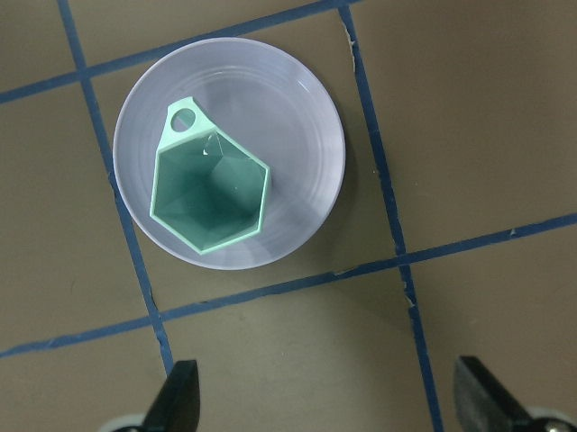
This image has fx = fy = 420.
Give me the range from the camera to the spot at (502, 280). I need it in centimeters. About 38.4 cm.
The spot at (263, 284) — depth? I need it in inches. About 15.5 in.
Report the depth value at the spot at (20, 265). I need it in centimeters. About 40.3 cm.
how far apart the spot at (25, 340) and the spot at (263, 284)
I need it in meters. About 0.243 m.
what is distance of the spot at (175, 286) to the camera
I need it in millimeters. About 399 mm.
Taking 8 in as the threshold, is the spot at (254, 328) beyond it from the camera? Yep.
